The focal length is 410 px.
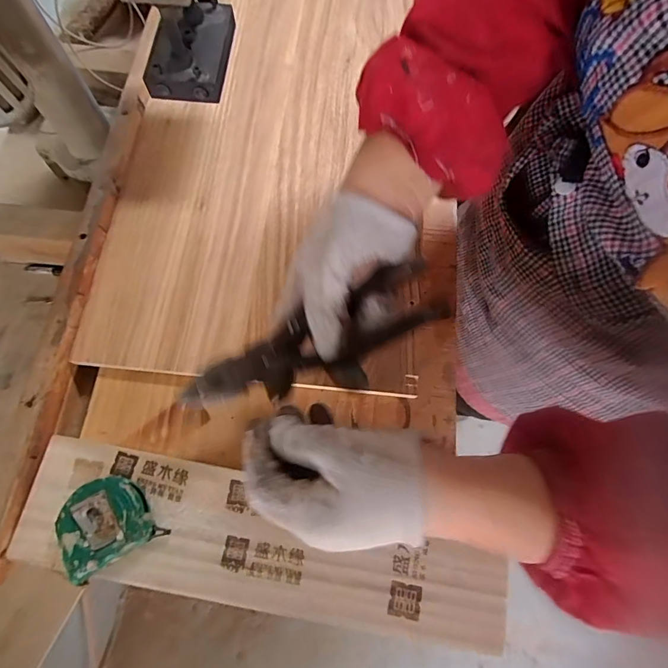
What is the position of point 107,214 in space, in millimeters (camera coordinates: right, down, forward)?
(-216, -114, 388)

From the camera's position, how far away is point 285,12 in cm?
49.0

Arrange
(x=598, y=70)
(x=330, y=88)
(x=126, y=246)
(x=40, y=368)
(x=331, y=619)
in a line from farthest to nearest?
(x=330, y=88), (x=126, y=246), (x=40, y=368), (x=331, y=619), (x=598, y=70)

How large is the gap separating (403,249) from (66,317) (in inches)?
11.30

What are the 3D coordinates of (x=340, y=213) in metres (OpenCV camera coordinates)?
(0.004, -0.077, 0.259)

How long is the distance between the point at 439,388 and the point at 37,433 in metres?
0.332

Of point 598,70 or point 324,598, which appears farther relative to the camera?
point 324,598

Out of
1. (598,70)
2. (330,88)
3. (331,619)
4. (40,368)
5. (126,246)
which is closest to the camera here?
(598,70)

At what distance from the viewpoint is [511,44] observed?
24.8cm

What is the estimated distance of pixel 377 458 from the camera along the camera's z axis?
0.210 meters

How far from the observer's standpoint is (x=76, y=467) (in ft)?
1.037

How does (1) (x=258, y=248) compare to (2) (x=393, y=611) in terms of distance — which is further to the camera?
(1) (x=258, y=248)

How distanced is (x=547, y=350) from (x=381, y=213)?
24.7cm

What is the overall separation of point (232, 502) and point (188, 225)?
0.257 m

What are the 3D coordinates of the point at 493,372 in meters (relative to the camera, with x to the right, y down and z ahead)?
(0.215, 0.052, 0.548)

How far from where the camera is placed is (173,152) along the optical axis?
1.386ft

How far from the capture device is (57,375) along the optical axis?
334 mm

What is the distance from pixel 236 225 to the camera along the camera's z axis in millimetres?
400

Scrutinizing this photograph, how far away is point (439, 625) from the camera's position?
0.293m

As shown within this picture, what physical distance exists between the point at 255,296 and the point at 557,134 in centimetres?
27.8

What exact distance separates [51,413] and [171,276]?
0.150 m

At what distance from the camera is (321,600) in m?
0.294

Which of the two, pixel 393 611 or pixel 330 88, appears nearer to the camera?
pixel 393 611
